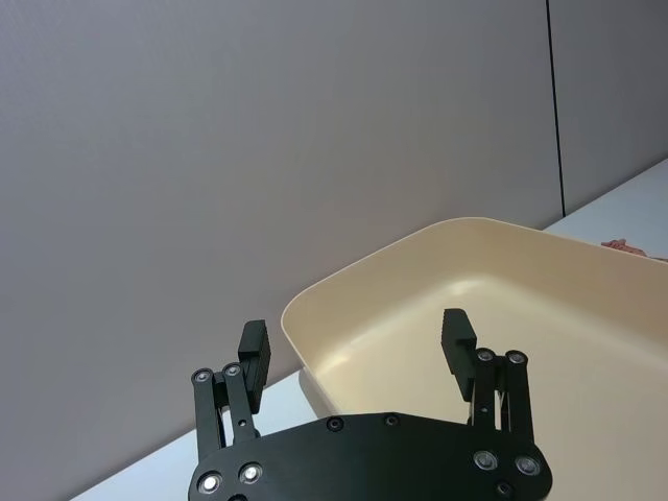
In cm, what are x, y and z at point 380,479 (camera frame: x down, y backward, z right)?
(6.0, -10.5, 1.1)

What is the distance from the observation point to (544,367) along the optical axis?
334 mm

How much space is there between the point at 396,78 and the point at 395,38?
0.117ft

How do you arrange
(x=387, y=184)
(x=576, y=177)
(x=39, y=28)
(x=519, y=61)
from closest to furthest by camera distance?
(x=39, y=28) < (x=387, y=184) < (x=519, y=61) < (x=576, y=177)

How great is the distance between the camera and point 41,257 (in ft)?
0.978

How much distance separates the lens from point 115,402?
347mm

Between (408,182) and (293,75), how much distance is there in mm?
158

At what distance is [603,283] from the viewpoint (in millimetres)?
336

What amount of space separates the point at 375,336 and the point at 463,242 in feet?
0.464

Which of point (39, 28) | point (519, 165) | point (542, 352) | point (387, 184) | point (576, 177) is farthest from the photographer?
point (576, 177)

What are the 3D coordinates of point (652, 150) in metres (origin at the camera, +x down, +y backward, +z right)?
(-0.138, -0.601, 0.468)

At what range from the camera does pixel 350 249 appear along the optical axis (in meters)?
0.417

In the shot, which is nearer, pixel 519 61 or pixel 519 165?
pixel 519 61

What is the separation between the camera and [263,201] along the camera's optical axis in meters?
0.364

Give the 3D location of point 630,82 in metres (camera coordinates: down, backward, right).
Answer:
(-0.214, -0.541, 0.392)

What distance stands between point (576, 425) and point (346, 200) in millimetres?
259

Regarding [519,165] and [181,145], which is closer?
[181,145]

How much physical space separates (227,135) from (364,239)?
6.66 inches

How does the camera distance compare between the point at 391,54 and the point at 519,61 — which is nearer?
the point at 391,54

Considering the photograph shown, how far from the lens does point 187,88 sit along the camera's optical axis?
1.029ft

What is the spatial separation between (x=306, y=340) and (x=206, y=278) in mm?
109

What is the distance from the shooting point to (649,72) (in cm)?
55.1

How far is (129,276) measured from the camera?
329 millimetres
